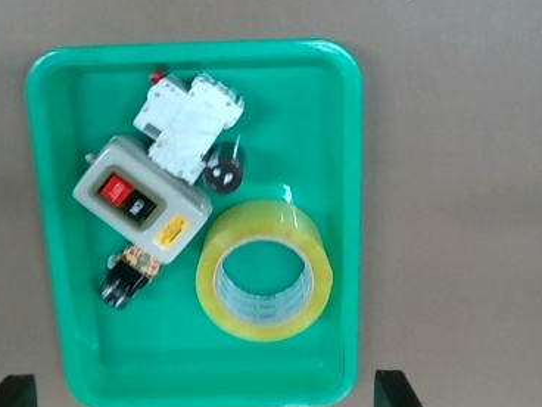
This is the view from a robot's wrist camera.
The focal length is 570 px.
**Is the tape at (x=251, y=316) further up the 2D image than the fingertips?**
Yes.

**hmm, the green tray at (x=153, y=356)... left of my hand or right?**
Left.

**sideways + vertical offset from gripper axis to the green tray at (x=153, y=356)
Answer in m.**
Left by 0.077 metres, down by 0.150 metres.

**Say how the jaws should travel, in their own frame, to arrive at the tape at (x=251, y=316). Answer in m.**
Right by 0.015 metres, down by 0.092 metres, forward by 0.312 metres.

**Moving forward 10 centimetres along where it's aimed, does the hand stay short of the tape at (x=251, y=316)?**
Yes.

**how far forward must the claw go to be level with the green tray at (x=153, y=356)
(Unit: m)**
~0.365 metres.

